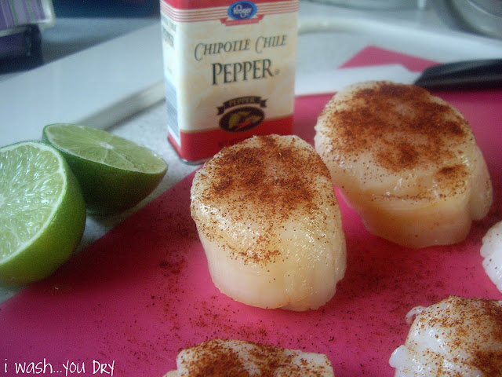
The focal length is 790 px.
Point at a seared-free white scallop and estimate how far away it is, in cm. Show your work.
Position in the image: (404, 162)
Opposite edges: (333, 97), (470, 225)
Size in pixels = sqrt((470 - 333)**2 + (225 - 97)**2) = 187 px
Real size ~ 6.3 cm
Distance from the camera = focal length * real size / size in pixels = 790 * 6.3 / 187 = 26.6 cm
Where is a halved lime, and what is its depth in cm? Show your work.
Position in the image: (107, 166)
Opposite edges: (44, 128), (150, 191)
Size in pixels = sqrt((150 - 44)**2 + (191 - 128)**2) = 123 px
Real size ~ 4.1 cm
Distance from the camera = focal length * real size / size in pixels = 790 * 4.1 / 123 = 26.3 cm
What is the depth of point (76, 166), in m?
0.26
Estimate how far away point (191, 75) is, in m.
0.28
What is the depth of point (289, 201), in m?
0.24
